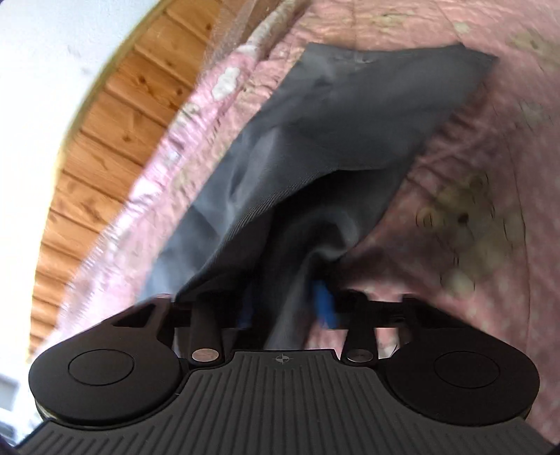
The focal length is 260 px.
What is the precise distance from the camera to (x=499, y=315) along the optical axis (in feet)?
0.28

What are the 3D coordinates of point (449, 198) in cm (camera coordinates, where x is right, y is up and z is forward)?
(9.1, 1.9, 12.3)

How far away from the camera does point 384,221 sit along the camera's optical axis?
0.480ft

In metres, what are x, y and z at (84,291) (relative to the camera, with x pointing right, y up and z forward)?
(-0.485, -0.142, 0.481)

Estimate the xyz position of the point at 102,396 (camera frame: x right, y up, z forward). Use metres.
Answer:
(-0.040, -0.036, 0.038)

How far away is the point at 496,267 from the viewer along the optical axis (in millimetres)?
95

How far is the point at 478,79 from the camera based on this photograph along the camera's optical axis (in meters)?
0.12

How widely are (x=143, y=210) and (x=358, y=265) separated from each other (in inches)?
19.06

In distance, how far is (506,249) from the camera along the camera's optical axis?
9.3cm

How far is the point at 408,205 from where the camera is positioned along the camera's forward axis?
13.9 centimetres

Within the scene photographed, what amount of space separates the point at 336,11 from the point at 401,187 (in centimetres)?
33.5

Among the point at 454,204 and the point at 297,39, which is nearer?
the point at 454,204

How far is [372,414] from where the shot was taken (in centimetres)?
4.0

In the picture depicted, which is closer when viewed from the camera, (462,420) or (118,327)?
(462,420)

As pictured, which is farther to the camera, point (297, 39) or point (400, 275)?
point (297, 39)

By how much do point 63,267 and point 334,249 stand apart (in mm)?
628

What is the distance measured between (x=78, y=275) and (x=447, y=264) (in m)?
0.68

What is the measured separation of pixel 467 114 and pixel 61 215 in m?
0.68

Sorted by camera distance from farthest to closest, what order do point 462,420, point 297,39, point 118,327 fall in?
point 297,39 → point 118,327 → point 462,420

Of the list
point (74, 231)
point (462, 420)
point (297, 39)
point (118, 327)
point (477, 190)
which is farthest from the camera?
point (74, 231)

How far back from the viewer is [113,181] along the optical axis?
0.48 meters

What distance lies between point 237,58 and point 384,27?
24.7 centimetres

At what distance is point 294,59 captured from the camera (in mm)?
290
